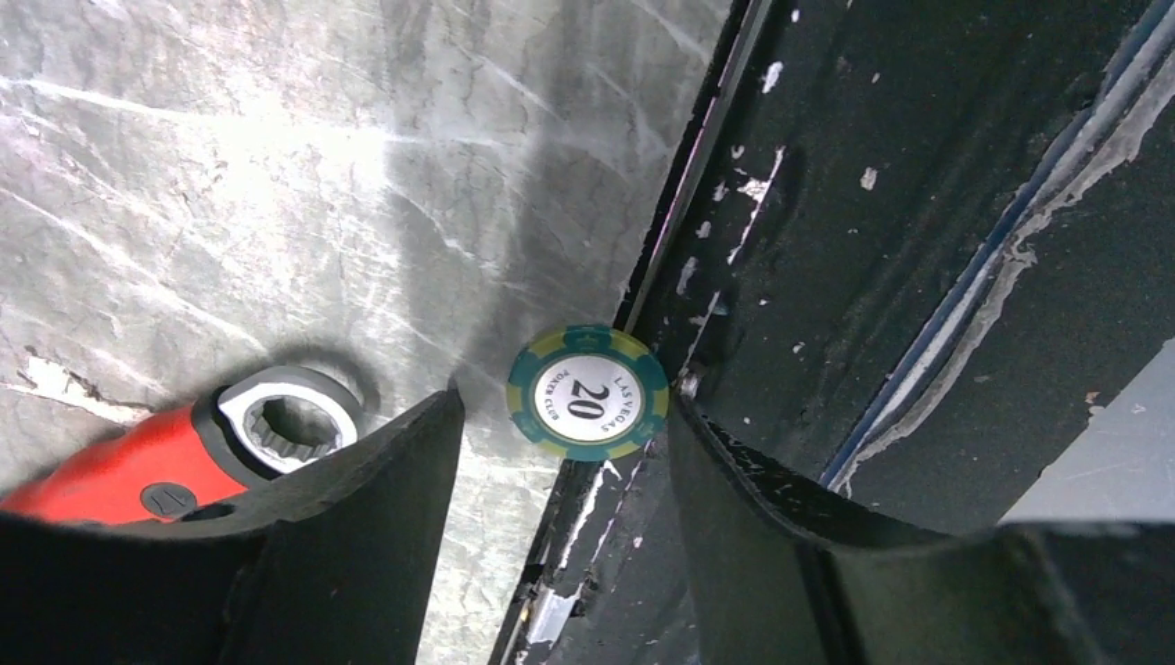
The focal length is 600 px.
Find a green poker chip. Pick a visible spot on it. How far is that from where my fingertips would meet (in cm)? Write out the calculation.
Where the fingertips would meet: at (561, 406), depth ~ 14.9 cm
Green poker chip: at (589, 387), depth ~ 14.0 cm
Ahead = object depth - fingertip depth = 14.0 - 14.9 = -0.9 cm
Right of the fingertips ~ 0.7 cm
Down from the fingertips ~ -0.6 cm
Total distance = sqrt(ahead**2 + right**2 + down**2) = sqrt((-0.9)**2 + 0.7**2 + (-0.6)**2) = 1.3 cm
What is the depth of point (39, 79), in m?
0.110
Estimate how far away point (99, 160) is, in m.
0.118
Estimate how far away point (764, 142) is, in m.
0.117
